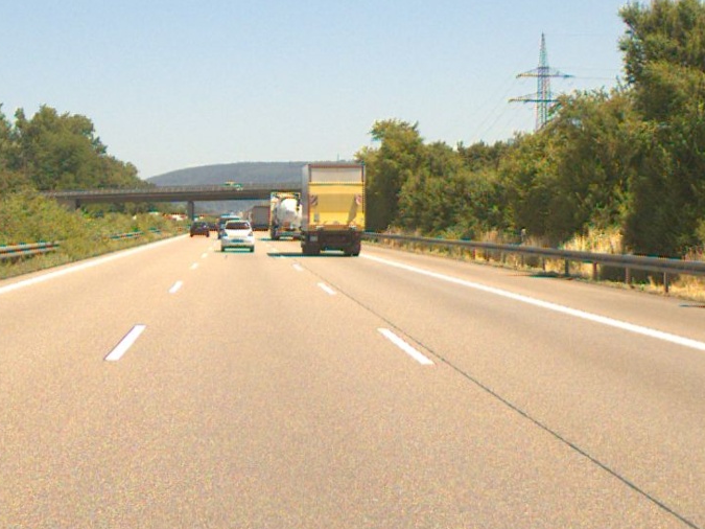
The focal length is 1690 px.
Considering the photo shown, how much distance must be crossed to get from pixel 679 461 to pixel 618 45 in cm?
4081

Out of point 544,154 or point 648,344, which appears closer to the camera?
point 648,344

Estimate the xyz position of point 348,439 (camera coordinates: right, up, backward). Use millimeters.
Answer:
(-31, -1177, -11993)

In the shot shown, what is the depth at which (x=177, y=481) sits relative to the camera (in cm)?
998

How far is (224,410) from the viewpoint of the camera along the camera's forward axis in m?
13.7

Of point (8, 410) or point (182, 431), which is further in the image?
point (8, 410)

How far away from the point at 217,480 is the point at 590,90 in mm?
57978

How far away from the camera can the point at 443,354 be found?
64.5 feet

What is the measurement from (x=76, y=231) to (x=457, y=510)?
57.4 metres

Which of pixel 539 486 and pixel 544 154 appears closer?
pixel 539 486

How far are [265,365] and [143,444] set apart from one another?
6.57 metres

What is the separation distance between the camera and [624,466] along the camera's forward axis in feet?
35.5

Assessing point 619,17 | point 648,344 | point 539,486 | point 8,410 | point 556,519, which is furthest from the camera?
point 619,17

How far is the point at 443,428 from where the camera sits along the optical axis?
12720 mm

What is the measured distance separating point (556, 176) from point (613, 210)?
6571 mm

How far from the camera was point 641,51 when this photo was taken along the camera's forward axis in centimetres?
5030

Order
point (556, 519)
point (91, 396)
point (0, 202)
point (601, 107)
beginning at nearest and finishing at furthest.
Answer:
point (556, 519) < point (91, 396) < point (0, 202) < point (601, 107)

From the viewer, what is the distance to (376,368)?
1780cm

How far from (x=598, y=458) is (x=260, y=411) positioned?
3396mm

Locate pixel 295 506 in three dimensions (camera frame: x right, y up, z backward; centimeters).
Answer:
(-31, -124, -914)

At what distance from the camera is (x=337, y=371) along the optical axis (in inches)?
681

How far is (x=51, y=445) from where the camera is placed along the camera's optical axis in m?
11.4

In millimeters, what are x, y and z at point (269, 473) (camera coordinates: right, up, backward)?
(-510, -1213, -10365)
